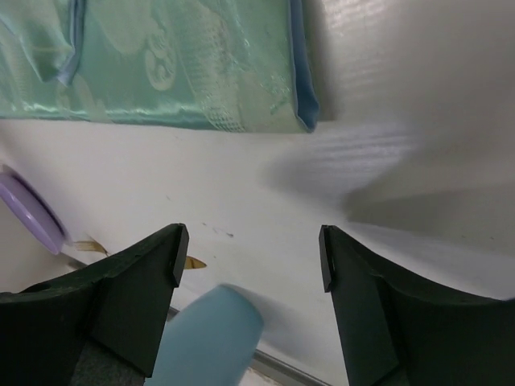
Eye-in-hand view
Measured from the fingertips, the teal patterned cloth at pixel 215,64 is three inches away.
